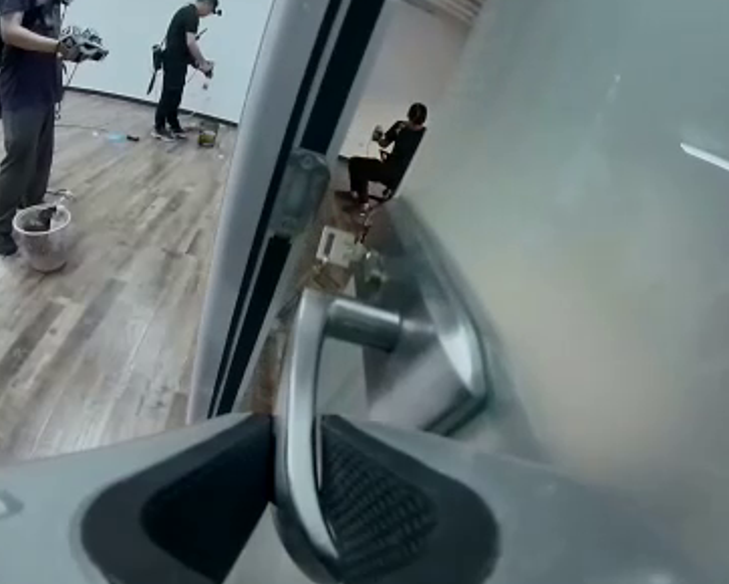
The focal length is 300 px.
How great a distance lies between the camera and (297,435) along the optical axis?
0.098 m

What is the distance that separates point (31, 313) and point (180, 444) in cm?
152.9

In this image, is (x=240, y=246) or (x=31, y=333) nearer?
(x=240, y=246)

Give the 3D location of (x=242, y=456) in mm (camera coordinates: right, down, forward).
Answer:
(-34, 50, 82)

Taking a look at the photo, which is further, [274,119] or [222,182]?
[222,182]

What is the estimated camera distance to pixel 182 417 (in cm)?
93.9

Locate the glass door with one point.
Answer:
(695, 146)

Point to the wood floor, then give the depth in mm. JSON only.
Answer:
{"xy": [93, 309], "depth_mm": 1017}

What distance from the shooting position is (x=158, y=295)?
1257 mm

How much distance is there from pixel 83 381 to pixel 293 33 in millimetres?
1281

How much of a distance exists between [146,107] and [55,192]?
2910mm

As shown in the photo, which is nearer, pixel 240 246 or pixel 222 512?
pixel 222 512

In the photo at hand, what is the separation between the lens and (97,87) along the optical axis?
264.4cm

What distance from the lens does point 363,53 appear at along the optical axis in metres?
0.165

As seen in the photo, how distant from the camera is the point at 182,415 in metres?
0.944

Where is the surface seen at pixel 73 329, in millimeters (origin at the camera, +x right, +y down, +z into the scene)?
(-1171, 188, 905)

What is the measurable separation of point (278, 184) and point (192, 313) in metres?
1.324

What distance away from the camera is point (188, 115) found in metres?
3.339

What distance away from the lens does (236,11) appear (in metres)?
2.705
